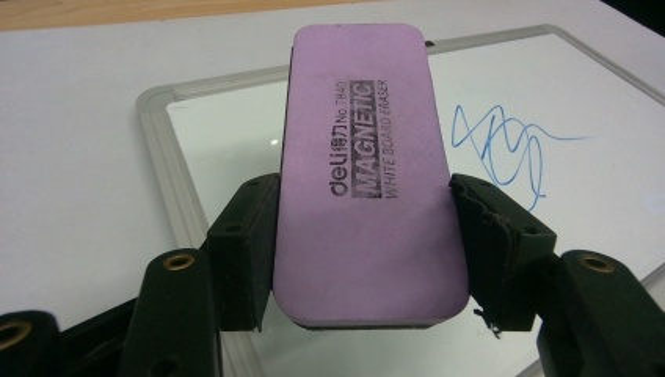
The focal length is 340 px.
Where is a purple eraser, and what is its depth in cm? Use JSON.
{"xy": [370, 267], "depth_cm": 8.2}
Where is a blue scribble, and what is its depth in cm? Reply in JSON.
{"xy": [493, 139], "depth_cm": 25.6}
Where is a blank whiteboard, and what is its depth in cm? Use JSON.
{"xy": [552, 128], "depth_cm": 27.7}
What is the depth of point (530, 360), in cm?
16.2
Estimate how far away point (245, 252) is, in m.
0.067
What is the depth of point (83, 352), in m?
0.060
